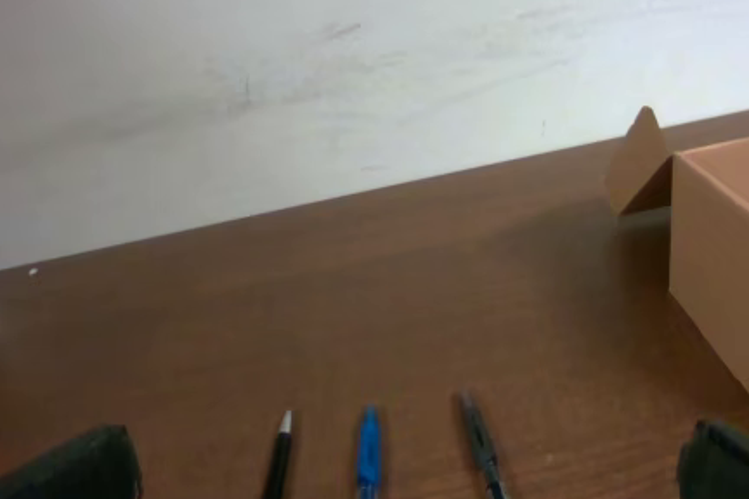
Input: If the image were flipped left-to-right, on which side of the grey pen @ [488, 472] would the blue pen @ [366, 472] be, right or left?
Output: right
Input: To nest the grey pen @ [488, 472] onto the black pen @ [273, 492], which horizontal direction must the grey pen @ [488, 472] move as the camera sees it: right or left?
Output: left
